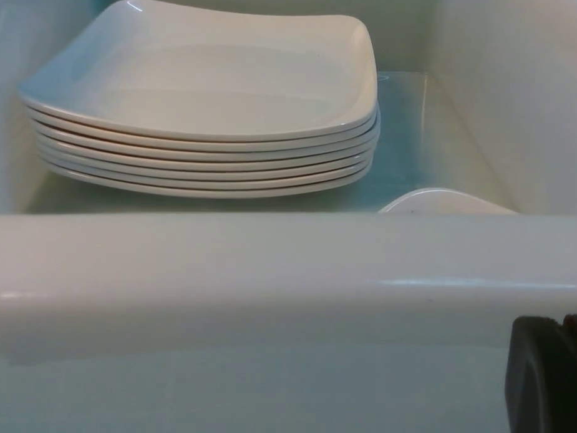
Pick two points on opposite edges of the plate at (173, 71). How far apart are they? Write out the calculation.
True size ≈ 24.1 cm
Opposite edges: (50, 60), (377, 87)
Size in pixels = √((377 − 50)² + (87 − 60)²) = 328 px
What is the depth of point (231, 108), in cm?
41.6
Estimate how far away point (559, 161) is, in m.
0.362
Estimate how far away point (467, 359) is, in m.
0.153
